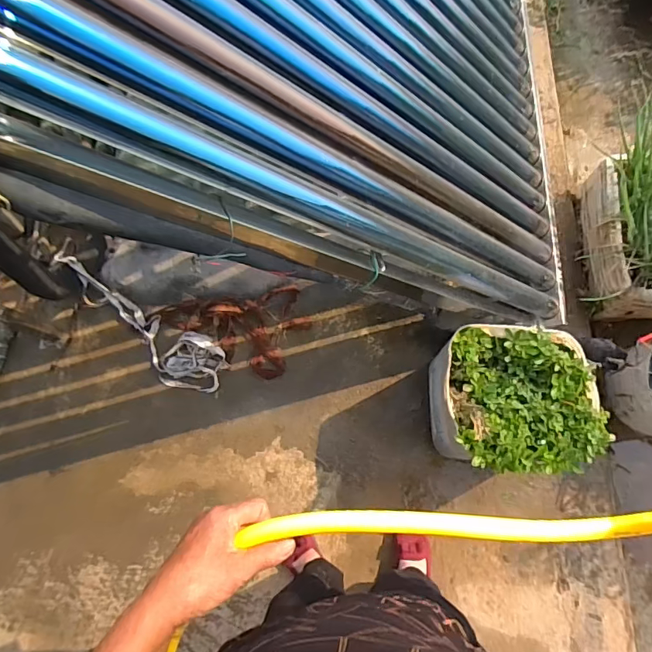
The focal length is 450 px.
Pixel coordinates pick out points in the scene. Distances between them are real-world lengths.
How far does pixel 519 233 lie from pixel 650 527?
83.6 centimetres

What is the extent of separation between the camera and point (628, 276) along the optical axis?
1.156 m

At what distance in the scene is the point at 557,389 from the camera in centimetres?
93.0

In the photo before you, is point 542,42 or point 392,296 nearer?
point 392,296

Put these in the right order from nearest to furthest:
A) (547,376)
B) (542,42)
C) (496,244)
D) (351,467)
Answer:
(547,376), (496,244), (351,467), (542,42)

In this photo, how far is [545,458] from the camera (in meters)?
0.884

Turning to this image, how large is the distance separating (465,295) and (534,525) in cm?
64.0

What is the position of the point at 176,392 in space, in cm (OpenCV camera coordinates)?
(-43.5, 19.3, 132.0)

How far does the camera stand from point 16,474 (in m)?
1.211

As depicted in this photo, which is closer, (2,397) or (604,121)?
(2,397)

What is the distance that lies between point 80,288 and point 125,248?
7.46 inches

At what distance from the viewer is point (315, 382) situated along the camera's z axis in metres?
1.271

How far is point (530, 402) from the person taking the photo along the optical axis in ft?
3.013

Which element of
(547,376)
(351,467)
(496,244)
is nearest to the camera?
(547,376)

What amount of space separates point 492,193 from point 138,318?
102.6cm

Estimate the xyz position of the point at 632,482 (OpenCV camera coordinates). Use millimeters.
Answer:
(857, 439, 1265)

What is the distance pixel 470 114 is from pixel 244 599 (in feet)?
4.305

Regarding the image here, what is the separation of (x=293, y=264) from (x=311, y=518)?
0.484m

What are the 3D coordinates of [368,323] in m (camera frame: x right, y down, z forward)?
(0.122, -0.008, 1.304)

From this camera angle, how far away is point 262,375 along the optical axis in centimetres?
127.7

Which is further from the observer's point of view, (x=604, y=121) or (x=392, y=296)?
(x=604, y=121)

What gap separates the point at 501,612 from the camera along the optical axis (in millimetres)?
1093

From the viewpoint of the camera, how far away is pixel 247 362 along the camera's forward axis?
4.213 feet
